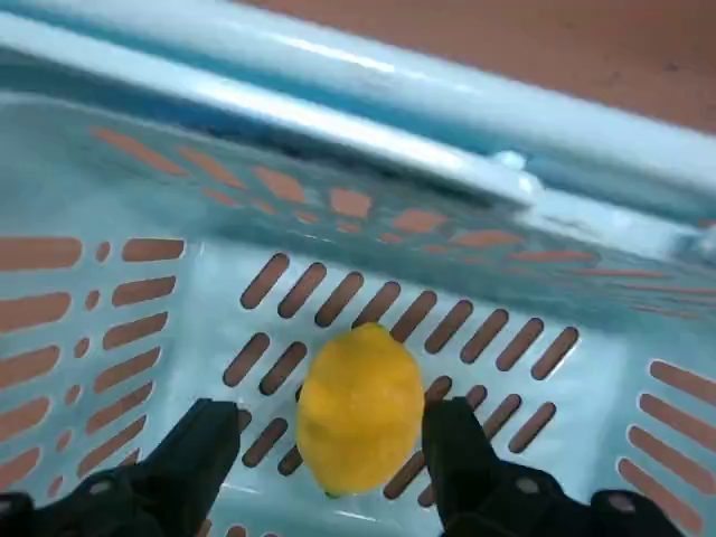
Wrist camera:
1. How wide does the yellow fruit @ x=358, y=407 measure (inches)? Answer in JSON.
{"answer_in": 2.5}
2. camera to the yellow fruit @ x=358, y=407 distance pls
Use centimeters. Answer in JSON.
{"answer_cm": 19.5}
